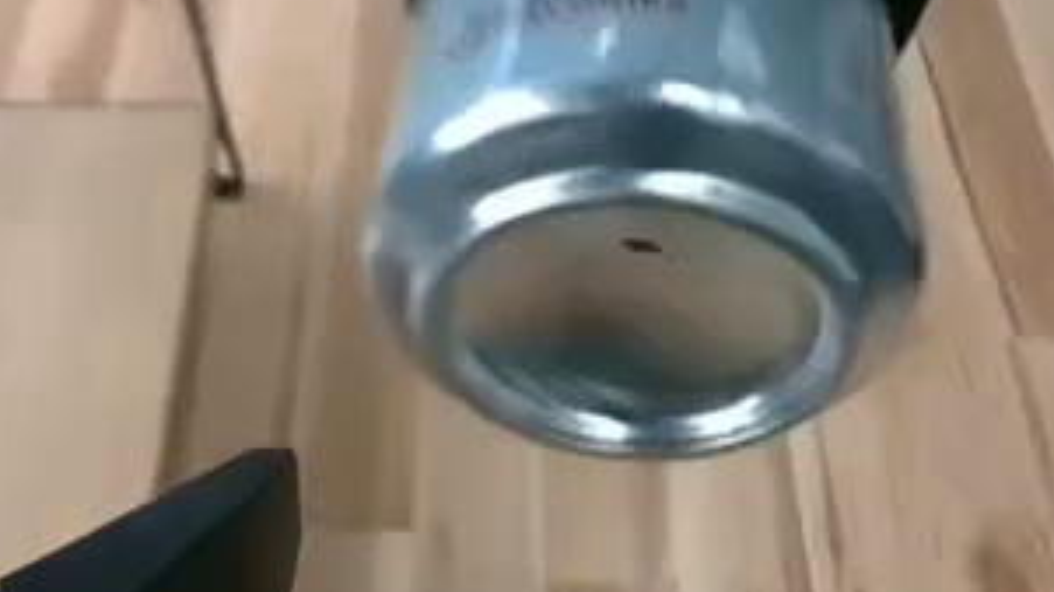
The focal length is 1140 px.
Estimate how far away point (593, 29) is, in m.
0.12
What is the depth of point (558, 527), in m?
0.39
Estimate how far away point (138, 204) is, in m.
0.39
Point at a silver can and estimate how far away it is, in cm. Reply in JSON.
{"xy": [646, 239], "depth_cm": 12.2}
